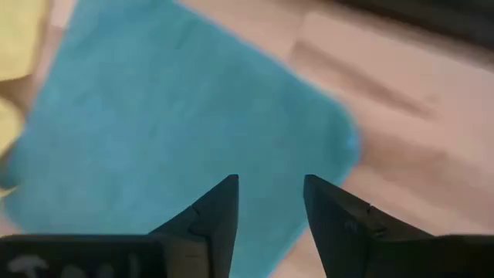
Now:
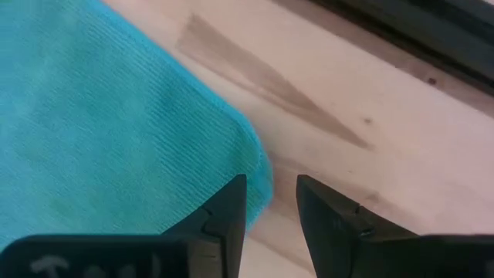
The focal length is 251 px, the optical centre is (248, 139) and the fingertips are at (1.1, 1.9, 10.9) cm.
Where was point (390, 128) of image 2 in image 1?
[449, 102]
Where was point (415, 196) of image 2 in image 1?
[479, 153]
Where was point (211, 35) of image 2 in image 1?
[314, 53]
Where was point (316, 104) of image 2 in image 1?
[390, 90]
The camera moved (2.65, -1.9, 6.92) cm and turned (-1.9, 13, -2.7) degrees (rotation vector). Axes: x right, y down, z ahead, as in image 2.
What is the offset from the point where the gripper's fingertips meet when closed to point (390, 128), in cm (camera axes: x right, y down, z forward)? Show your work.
In image 1: (449, 102)
Lens distortion: small
Without the rotation = (449, 102) rotated by (1.9, -13, 2.7) degrees = (371, 106)
Shift in y = 106 - 128 = -22 px
Pixels from centre = 106 - 139 = -33 px
Depth = (focal length * move down - pixels from centre * move ahead) / shift = (251 * (-1.9) - (-33) * 6.92) / (-22) = (-476.9 - (-228.36)) / (-22) = -248.54 / (-22) = 11.3 cm
Right of the camera = (x - centre x) * depth / focal length = (390 - 248) * 11.3 / 251 = 6.4 cm
Down from the camera = (y - centre y) * depth / focal length = (128 - 139) * 11.3 / 251 = -0.5 cm
From the fingertips = (right, down, depth) - fingertips = (6.4, -0.5, 11.3) - (1.1, 1.9, 10.9) = (5.3, -2.4, 0.4) cm
If I closed now, would that point be between the fingertips? no
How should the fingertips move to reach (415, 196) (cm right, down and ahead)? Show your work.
In image 1: (479, 153)
Lens distortion: small
Without the rotation = (479, 153) rotated by (1.9, -13, 2.7) degrees = (390, 151)
Shift in y = 151 - 196 = -45 px
Pixels from centre = 151 - 139 = 12 px
Depth = (focal length * move down - pixels from centre * move ahead) / shift = (251 * (-1.9) - 12 * 6.92) / (-45) = (-476.9 - 83.04) / (-45) = -559.94 / (-45) = 12.4 cm
Right of the camera ~ 8.4 cm
Down from the camera ~ 2.8 cm
From the fingertips = (right, down, depth) - fingertips = (8.4, 2.8, 12.4) - (1.1, 1.9, 10.9) = (7.3, 0.9, 1.5) cm
If I closed now, would that point be between the fingertips? no
